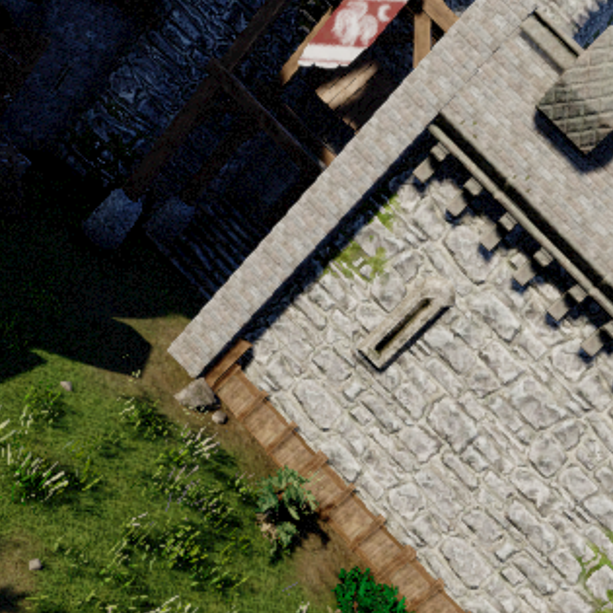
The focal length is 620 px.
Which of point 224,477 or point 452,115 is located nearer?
point 452,115

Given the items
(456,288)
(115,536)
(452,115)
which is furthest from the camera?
(456,288)

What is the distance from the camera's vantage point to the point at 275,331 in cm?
1480

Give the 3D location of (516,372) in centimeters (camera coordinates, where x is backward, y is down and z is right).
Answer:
(-1286, 143, 456)

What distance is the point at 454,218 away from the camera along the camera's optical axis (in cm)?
1296

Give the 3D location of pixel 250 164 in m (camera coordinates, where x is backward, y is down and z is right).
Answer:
(-20.79, -4.58, -1.68)

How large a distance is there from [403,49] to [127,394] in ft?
42.1

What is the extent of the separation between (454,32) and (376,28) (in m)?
2.01

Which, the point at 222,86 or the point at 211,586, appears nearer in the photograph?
the point at 211,586

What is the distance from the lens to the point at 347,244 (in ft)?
45.6

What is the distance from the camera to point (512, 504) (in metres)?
13.2

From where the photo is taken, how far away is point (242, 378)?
593 inches

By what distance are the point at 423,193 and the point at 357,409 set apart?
511cm

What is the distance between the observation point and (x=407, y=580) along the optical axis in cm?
1420

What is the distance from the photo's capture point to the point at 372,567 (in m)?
14.5

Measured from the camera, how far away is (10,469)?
10138 millimetres

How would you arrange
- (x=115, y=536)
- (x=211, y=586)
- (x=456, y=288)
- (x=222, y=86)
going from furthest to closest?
(x=222, y=86), (x=456, y=288), (x=211, y=586), (x=115, y=536)

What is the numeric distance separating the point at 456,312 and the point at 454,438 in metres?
2.86

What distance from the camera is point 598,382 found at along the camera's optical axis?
12269mm

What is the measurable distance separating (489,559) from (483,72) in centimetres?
1047

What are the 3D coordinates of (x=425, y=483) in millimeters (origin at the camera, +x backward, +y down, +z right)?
(-13932, 4081, 2783)

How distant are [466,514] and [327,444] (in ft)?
11.7

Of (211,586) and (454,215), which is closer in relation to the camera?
(211,586)
